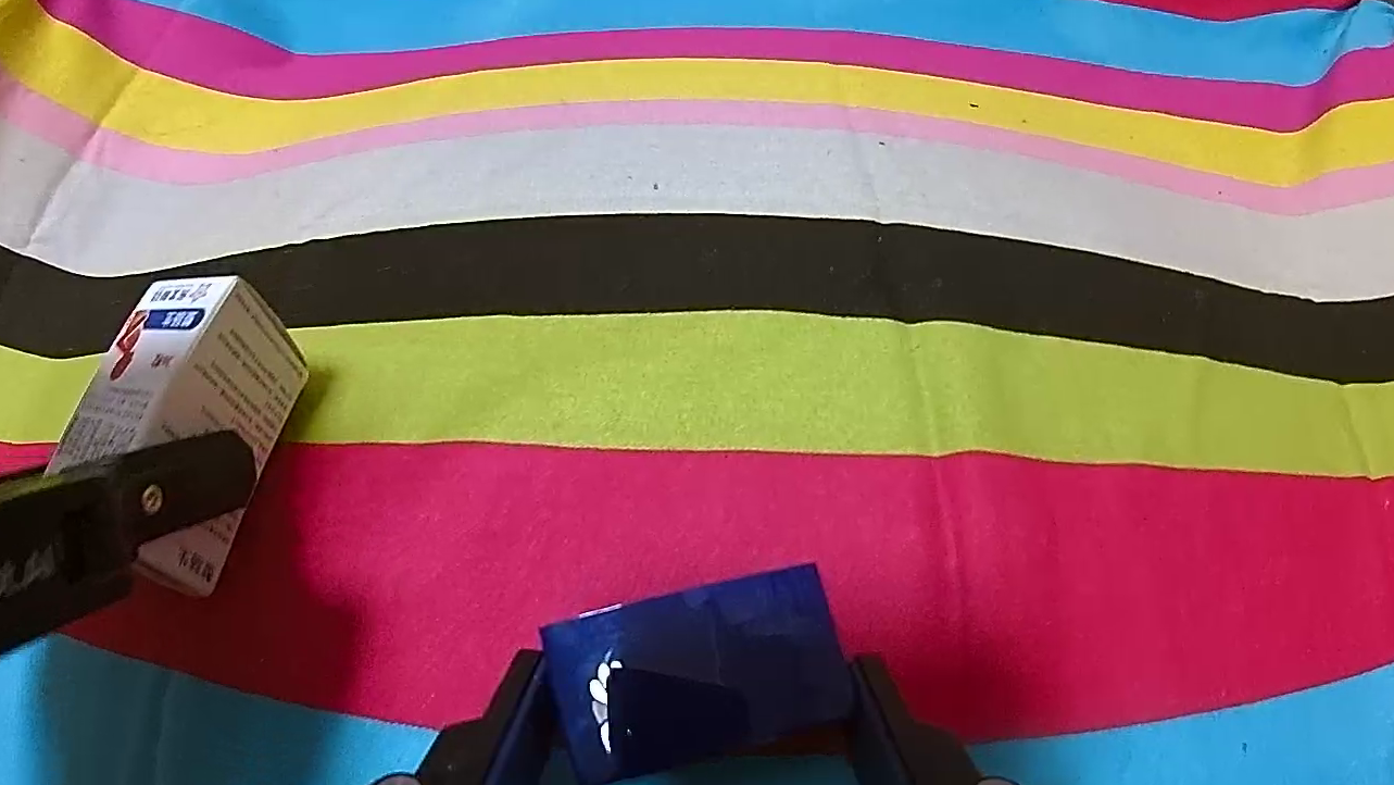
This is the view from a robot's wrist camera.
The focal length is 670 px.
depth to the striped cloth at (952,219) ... 0.196 m
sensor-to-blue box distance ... 0.101 m
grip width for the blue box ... 0.026 m
